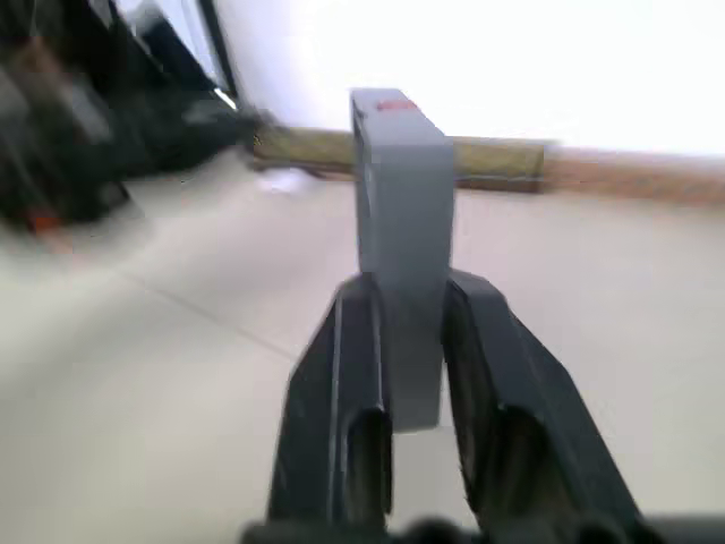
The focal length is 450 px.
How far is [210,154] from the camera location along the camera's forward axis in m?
0.159

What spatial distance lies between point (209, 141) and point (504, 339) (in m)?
0.130

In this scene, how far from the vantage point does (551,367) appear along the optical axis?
67 millimetres

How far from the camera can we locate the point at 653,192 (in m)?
0.417

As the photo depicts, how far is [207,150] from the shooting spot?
15.8 cm

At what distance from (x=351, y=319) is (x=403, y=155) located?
29 mm

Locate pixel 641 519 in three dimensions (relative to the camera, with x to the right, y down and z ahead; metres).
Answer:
(0.033, 0.030, 0.053)

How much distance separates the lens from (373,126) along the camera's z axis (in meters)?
0.088

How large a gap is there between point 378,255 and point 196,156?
10.4 centimetres

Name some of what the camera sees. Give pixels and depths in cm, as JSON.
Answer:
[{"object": "lid", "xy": [399, 193], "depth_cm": 7.8}]

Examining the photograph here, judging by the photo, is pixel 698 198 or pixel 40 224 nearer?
pixel 40 224

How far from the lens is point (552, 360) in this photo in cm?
6.8

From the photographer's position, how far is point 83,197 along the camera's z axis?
5.91 inches

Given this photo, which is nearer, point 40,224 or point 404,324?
point 404,324

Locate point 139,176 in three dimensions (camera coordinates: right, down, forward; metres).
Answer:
(-0.078, -0.033, 0.155)

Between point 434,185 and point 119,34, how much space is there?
0.168m

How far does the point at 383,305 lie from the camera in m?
0.085

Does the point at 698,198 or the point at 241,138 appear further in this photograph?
the point at 698,198
